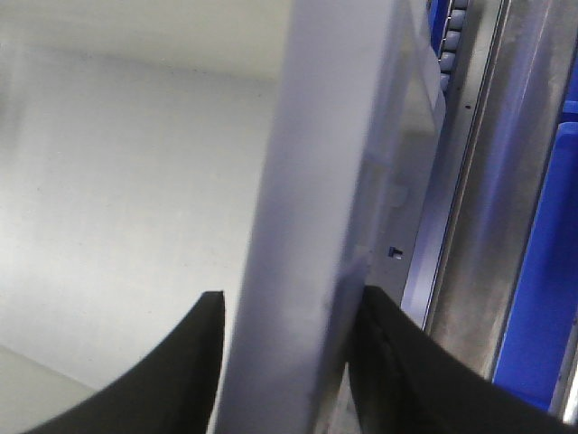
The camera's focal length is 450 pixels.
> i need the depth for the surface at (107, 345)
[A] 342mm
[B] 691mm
A
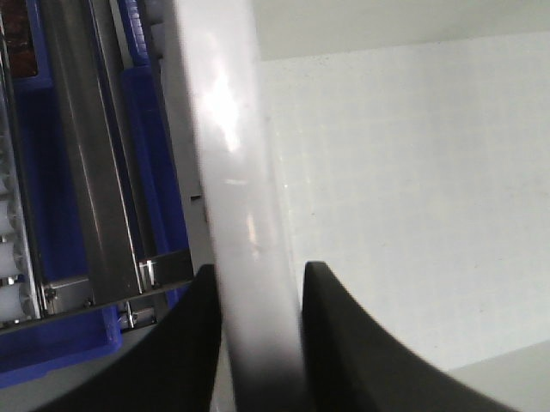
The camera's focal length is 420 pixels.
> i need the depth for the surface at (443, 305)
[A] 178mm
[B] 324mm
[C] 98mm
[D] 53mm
B
